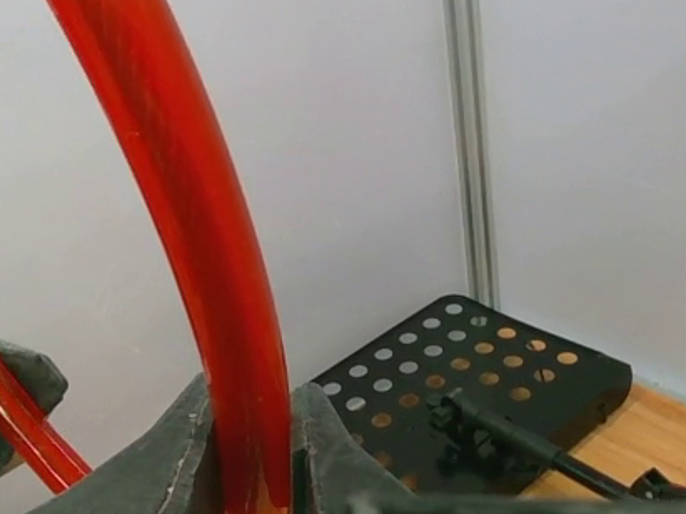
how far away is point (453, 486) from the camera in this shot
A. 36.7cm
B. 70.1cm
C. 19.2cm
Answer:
B.
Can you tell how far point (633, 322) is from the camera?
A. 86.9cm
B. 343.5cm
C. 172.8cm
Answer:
A.
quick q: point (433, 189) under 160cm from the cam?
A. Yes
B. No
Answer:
A.
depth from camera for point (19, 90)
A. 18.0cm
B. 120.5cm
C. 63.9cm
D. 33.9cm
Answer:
C.
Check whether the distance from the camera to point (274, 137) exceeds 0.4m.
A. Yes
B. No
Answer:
A.
